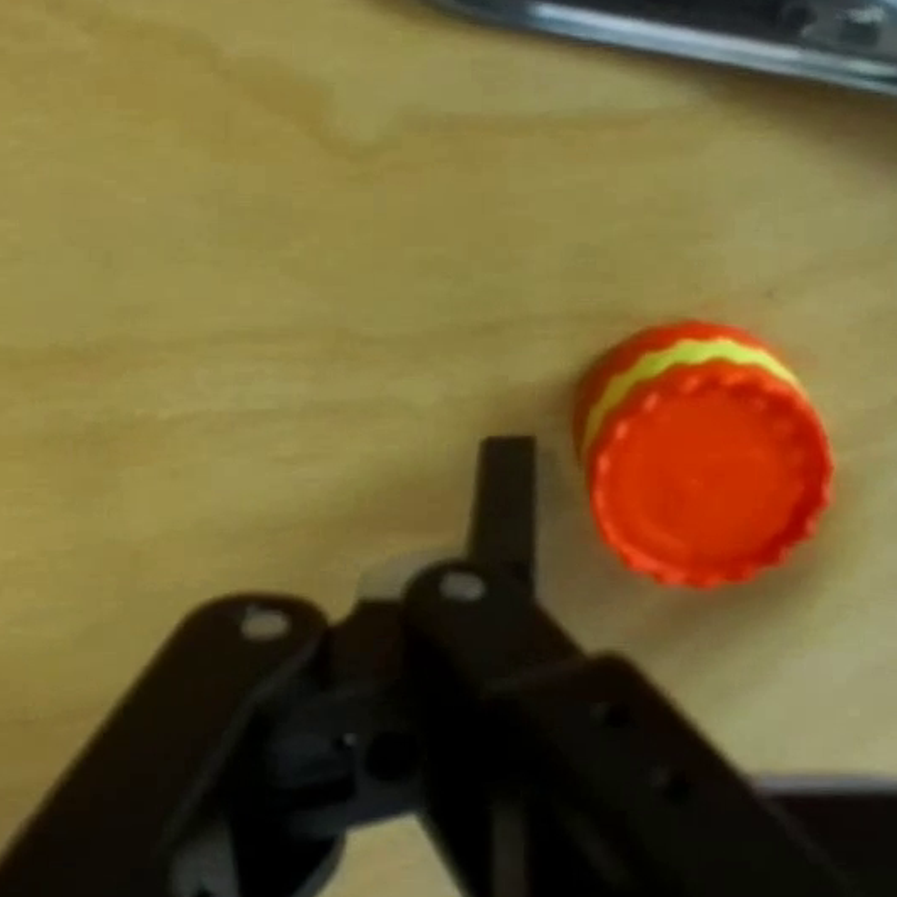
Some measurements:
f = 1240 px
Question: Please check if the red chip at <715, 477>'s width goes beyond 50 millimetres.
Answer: no

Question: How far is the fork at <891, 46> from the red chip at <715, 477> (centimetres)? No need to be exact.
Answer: About 6 centimetres, straight-line.

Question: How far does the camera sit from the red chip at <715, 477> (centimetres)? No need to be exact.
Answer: Estimated at 16 centimetres.

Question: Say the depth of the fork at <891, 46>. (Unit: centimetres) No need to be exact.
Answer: Roughly 15 centimetres from the viewpoint.

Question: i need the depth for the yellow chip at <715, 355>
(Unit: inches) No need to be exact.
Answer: 6 inches, roughly.

